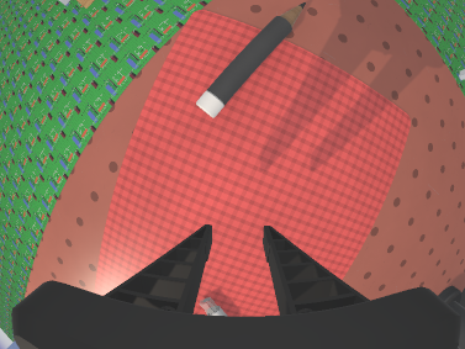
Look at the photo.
What's the fingertip-to-target distance if the target is the plug?
(a) 17.8 centimeters
(b) 10.1 centimeters
(c) 31.5 centimeters
-> b
Determine whether the marker is within 28 centimeters of the end-effector fingertips.
(a) Yes
(b) No
-> a
Right or left: which way to slide the gripper toward point [312, 79]?
(a) left
(b) right
-> b
What move in the plane normal to the approach direction makes the tool tip face point [379, 202] head-on?
(a) 13.7 centimeters left / 0.3 centimeters up
(b) 13.7 centimeters right / 0.3 centimeters up
-> b
What is the projected distance from the fingertips to point [308, 207] along the approach direction?
(a) 3.9 centimeters
(b) 2.7 centimeters
(c) 1.9 centimeters
-> a
Calculate the tool-frame translation, excluding approach, that aligns the gripper with point [308, 207].
(a) 6.1 centimeters right / 0.4 centimeters up
(b) 6.1 centimeters left / 0.4 centimeters up
-> a
if the hand moves 8 centimeters straight ahead, does it still fall short of point [312, 79]
(a) Yes
(b) No
-> b
